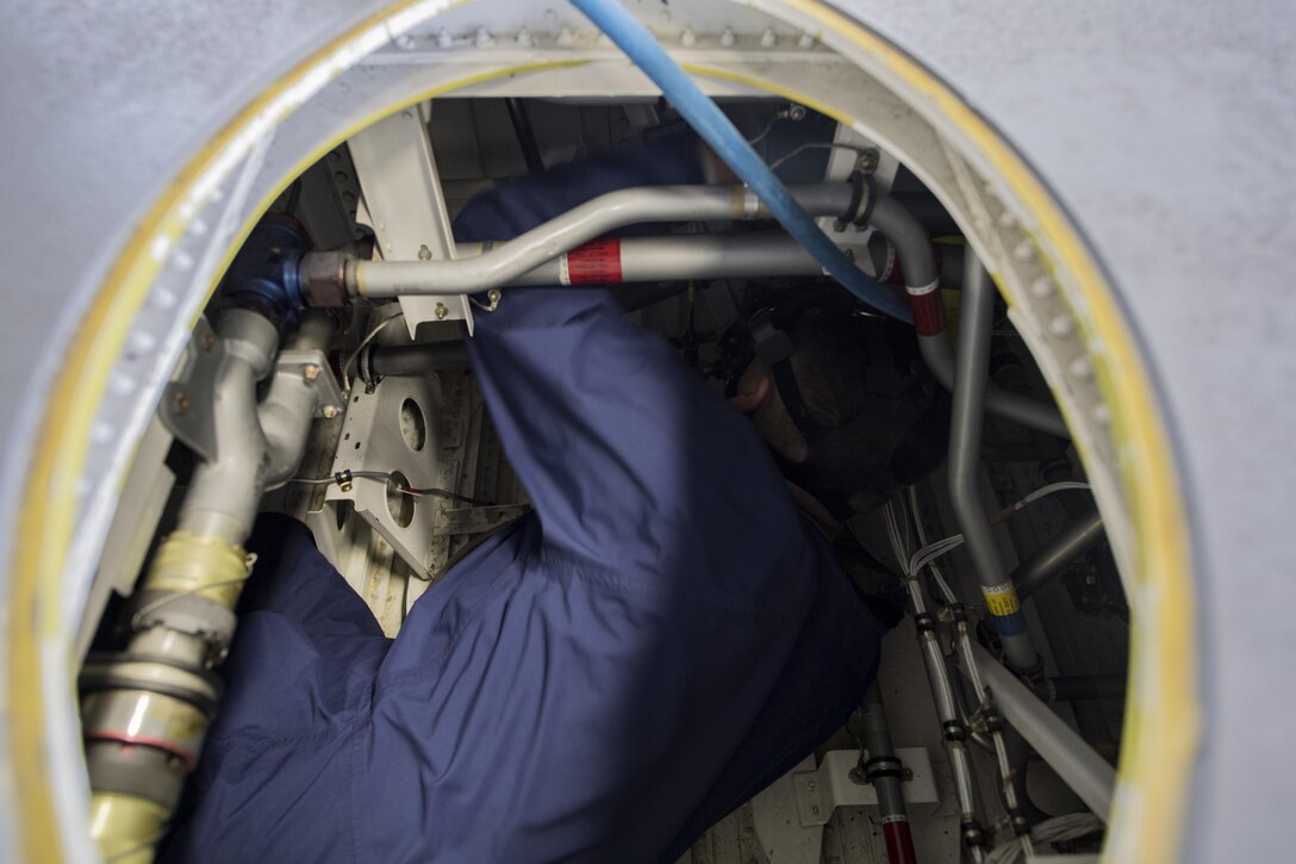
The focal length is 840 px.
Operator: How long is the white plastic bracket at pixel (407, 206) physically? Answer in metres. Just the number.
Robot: 0.169
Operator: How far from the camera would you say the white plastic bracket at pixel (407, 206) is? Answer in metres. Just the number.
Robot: 0.687
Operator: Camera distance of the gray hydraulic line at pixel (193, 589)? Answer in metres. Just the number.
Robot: 0.532
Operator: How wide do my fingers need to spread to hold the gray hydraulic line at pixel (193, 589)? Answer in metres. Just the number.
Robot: 0.059
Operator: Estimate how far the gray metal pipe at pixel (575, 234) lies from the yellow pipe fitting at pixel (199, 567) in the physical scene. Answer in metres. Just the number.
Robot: 0.361
